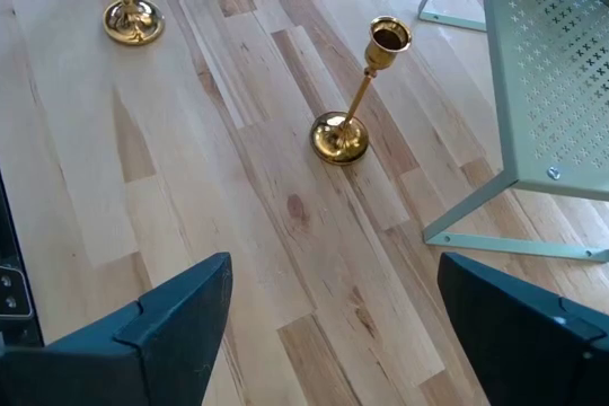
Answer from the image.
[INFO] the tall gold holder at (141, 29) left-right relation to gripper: left
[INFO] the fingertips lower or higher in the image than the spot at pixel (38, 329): higher
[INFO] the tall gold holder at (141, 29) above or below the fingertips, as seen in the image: above
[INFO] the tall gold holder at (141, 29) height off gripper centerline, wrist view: 3.8 in up
